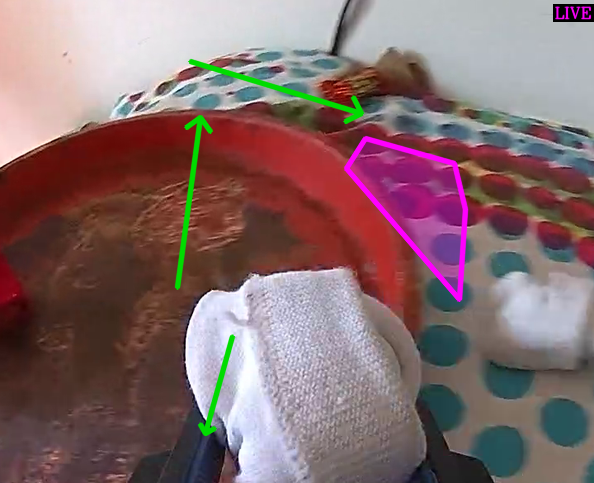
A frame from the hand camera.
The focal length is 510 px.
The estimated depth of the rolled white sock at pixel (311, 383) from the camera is 89 mm.
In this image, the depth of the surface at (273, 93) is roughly 390 mm.
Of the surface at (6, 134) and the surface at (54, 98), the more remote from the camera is the surface at (6, 134).
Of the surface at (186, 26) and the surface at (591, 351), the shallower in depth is the surface at (591, 351).
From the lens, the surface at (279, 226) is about 301 mm away.
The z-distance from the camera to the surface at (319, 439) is 84 mm.
